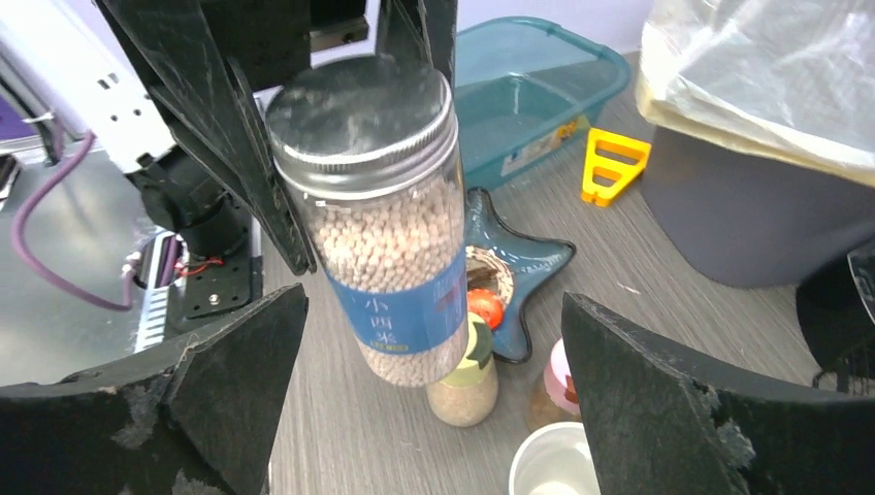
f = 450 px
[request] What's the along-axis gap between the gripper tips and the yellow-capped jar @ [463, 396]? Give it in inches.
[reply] 1.9 inches
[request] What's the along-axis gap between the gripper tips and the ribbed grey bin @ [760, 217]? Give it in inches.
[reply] 7.2 inches
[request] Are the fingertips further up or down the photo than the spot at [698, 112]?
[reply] Down
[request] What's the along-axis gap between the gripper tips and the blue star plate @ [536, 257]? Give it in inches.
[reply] 8.1 inches
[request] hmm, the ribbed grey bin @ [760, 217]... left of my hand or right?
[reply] Right
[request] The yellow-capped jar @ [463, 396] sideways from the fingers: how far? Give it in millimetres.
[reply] 21 millimetres right
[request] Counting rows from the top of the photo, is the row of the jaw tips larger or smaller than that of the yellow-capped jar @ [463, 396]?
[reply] Smaller
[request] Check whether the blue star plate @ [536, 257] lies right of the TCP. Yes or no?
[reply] Yes
